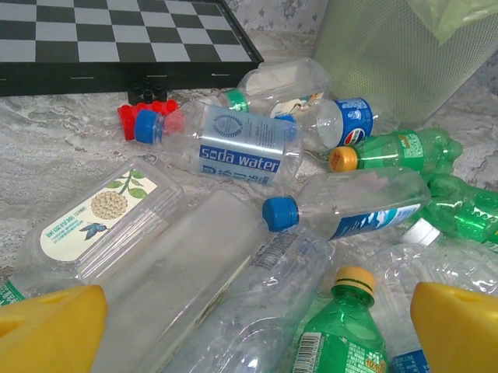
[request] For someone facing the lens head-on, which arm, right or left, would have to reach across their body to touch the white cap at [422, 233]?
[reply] right
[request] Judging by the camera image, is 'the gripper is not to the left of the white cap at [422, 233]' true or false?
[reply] false
